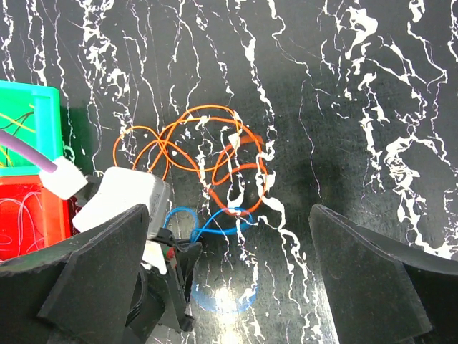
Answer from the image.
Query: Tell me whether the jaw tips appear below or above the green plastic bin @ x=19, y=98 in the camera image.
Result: below
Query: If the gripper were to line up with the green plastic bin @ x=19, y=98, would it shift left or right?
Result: left
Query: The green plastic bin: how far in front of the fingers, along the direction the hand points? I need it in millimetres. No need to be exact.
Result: 250 mm
